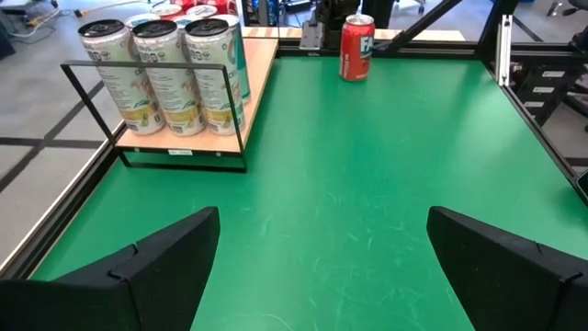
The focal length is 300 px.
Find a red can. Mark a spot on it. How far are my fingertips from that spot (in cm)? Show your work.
Where the fingertips would meet: at (324, 220), depth ≈ 11.0 cm
Red can: at (356, 46), depth ≈ 60.0 cm
Ahead = object depth − fingertip depth = 60.0 − 11.0 = 49.0 cm
Right of the fingertips ≈ 11.1 cm
Down from the fingertips ≈ -26.5 cm
Distance = √(ahead² + right² + down²) = √(49.0² + 11.1² + (-26.5)²) = 56.8 cm
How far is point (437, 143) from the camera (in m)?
0.51
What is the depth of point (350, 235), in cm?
39.1
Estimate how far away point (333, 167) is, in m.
0.48
